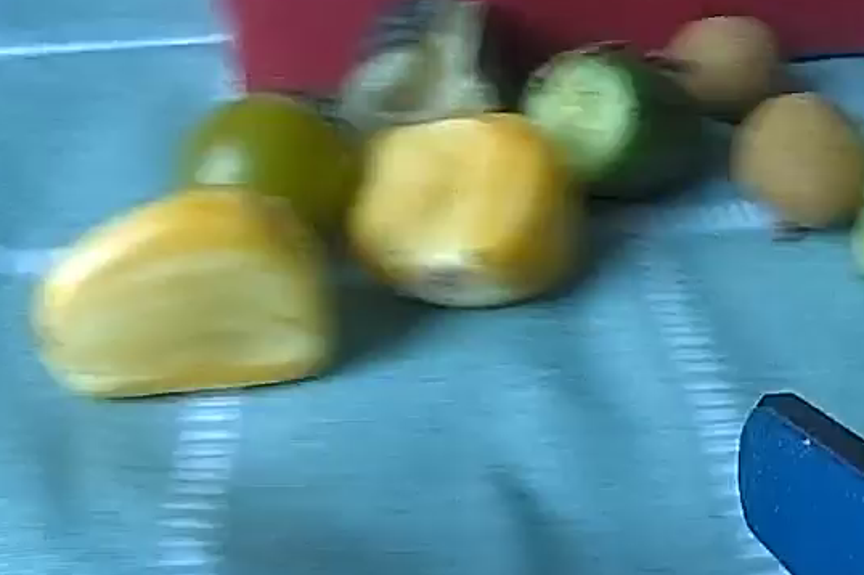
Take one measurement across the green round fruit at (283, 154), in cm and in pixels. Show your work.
True size: about 3.4 cm
Opposite edges: (195, 127), (359, 179)
Apparent size = sqrt((359 - 195)^2 + (179 - 127)^2) = 172 px
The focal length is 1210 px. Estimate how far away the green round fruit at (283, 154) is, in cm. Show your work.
Distance from the camera = focal length * true size / apparent size = 1210 * 3.4 / 172 = 23.9 cm
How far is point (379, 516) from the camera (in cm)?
18.2
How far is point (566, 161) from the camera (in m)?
0.243
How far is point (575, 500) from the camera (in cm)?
18.2
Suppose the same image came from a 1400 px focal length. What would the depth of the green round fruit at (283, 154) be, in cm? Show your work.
Distance from the camera = focal length * true size / apparent size = 1400 * 3.4 / 172 = 27.7 cm
